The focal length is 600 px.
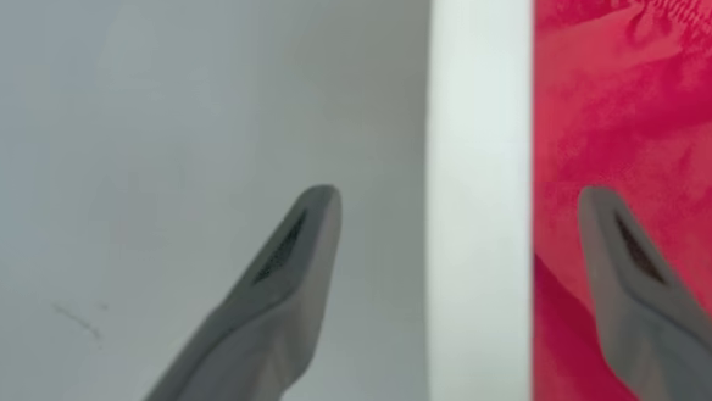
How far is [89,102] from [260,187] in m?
0.06

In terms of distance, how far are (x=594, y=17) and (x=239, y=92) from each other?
0.11m

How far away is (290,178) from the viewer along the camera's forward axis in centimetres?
19.4

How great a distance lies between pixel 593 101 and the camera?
0.14 metres

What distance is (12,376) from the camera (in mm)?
194

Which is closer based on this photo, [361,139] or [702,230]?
[702,230]

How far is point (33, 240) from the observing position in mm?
194

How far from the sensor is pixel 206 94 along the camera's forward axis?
0.637 feet

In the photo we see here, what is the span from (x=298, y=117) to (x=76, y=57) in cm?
7.0

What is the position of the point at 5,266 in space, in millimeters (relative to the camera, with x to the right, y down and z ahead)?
(-105, 20, 194)

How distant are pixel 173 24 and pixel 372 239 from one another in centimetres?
9.3

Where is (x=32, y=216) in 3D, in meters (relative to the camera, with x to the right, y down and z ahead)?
(-0.098, 0.004, 0.194)

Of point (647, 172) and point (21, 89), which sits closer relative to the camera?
point (647, 172)

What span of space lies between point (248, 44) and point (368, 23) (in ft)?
0.13

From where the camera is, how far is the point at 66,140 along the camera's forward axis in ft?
0.64

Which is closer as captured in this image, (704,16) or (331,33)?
(704,16)

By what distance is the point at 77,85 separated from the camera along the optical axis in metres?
0.19

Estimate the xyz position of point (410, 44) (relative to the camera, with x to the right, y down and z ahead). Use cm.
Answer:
(1.8, -5.2, 19.4)

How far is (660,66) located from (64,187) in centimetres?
17.7

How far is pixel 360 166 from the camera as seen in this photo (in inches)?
7.63

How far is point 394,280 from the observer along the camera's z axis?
0.19 m
